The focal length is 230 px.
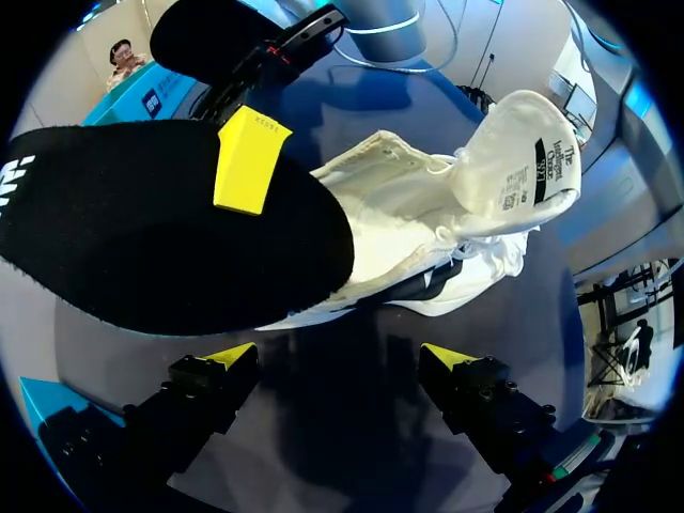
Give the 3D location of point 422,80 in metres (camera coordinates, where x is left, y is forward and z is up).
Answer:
(-0.179, 0.350, 0.393)

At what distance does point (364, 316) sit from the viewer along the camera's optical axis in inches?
7.39

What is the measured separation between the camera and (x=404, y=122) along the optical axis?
0.28 metres

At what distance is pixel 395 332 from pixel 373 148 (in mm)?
146

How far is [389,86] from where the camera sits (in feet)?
1.07

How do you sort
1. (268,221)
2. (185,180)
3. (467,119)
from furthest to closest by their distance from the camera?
(467,119), (268,221), (185,180)

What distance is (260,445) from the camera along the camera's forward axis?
14.3cm

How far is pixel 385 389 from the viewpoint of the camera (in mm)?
166

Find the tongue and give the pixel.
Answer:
(513, 160)

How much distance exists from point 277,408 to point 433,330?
15.3cm

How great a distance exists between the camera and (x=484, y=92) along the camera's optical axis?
1.40m

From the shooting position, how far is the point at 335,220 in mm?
114

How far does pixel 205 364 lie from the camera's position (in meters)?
0.06

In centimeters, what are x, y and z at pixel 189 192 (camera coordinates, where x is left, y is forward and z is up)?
(5.1, 6.2, 2.3)

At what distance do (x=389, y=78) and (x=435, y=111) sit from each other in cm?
13.8

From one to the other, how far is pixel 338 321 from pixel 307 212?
113 mm

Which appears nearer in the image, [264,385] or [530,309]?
[264,385]

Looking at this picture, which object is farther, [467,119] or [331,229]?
[467,119]
